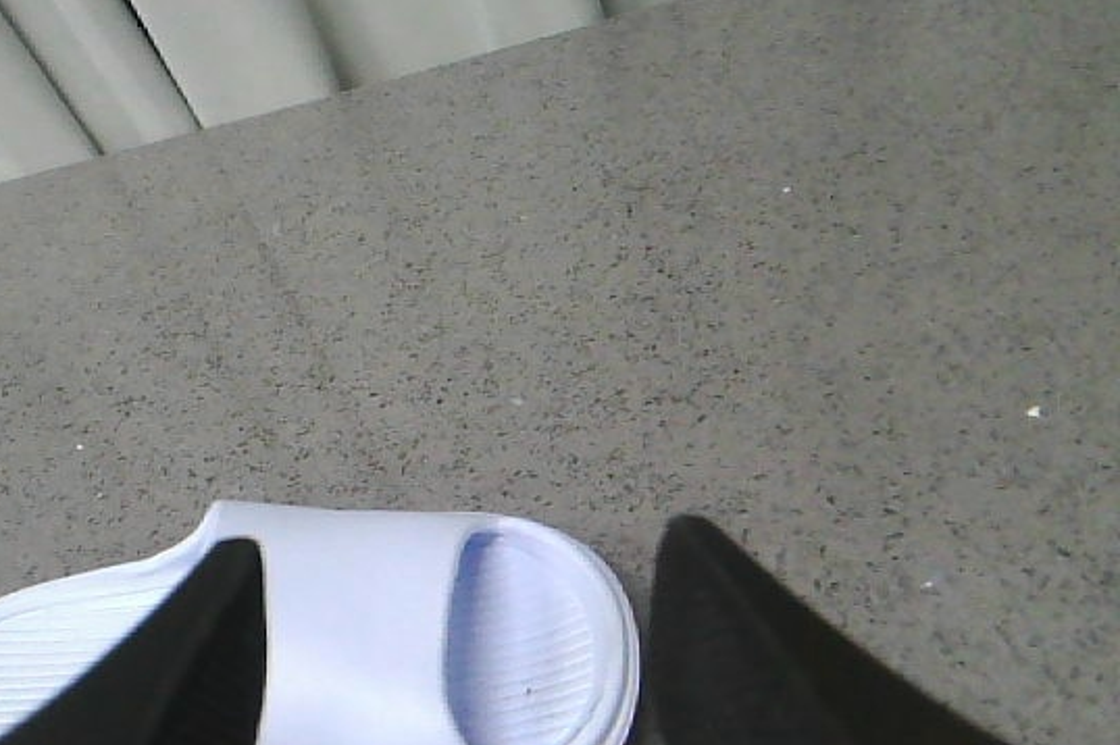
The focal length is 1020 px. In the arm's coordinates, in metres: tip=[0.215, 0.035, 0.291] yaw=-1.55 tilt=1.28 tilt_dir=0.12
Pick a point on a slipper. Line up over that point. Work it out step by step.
Slipper: at (450, 694)
Spot straight below the gripper: below the picture
Gap right in the picture ≈ -0.050 m
Gap up in the picture ≈ 0.078 m
Picture right, in the arm's axes = (cos(yaw), sin(yaw)) = (cos(-1.55), sin(-1.55)) = (0.021, -1.000)
Picture up, in the arm's axes = (-sin(yaw), cos(yaw)) = (1.000, 0.021)
Move = gap right × picture right + gap up × picture up = -0.050 × (0.021, -1.000) + 0.078 × (1.000, 0.021) = (0.077, 0.052) m
Target = tip + move = (0.215, 0.035) + (0.077, 0.052) = (0.292, 0.087) m
Length of the move = √(0.077² + 0.052²) = 0.093 m
Lined up before the move (within 0.02 m)? 0.093 ≥ 0.02, so no
